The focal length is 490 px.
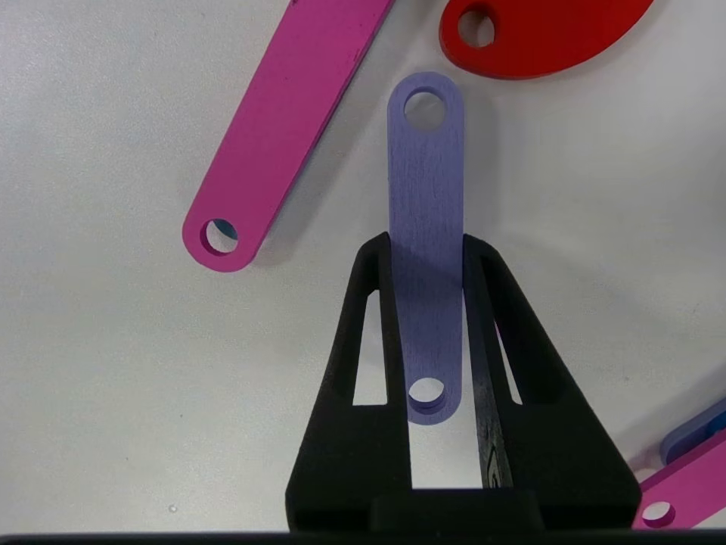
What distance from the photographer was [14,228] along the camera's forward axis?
14.1cm

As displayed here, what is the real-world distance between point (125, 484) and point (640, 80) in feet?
0.634

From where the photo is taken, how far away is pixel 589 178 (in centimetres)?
12.7

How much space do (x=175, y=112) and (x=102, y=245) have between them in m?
0.044

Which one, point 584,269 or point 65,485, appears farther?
point 65,485

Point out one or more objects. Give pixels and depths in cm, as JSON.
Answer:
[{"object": "purple strip", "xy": [426, 219], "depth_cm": 11.6}]

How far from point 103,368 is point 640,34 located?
176 mm

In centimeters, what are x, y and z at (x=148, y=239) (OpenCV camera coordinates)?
(-6.0, -0.9, 14.0)

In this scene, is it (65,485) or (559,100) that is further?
(65,485)

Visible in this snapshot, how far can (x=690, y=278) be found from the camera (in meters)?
0.132

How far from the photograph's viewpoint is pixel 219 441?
155mm

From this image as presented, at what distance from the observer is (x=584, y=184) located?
12.8 centimetres

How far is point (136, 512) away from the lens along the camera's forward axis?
164mm

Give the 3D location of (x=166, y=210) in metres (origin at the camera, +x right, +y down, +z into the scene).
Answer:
(-0.054, -0.017, 0.137)

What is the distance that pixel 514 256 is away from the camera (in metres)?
0.134

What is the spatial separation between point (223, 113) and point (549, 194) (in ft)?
0.293

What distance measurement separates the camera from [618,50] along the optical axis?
11.9 centimetres
